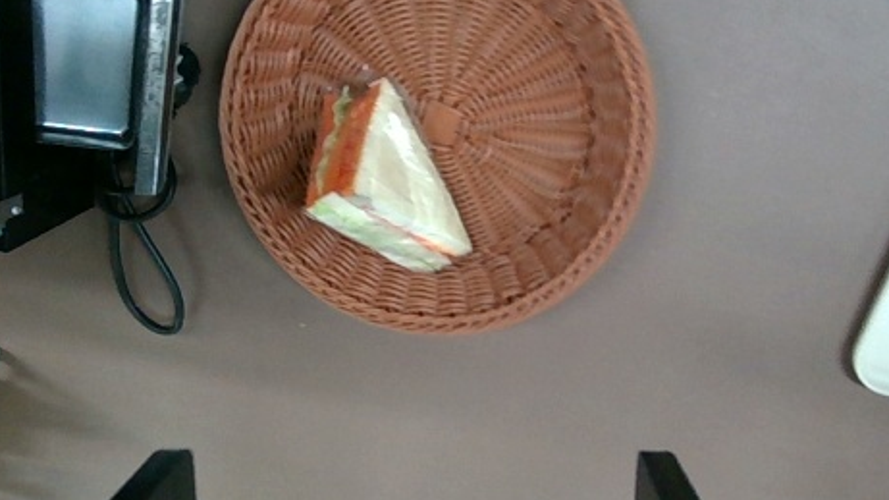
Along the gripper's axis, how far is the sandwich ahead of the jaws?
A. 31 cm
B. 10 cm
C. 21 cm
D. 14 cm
A.

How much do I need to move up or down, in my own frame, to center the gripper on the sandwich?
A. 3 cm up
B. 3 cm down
A.

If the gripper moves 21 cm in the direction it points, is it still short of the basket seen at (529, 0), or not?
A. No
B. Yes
B.

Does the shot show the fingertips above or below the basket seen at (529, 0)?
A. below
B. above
A.

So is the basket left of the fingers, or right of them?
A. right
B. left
A.

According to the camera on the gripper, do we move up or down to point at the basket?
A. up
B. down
A.

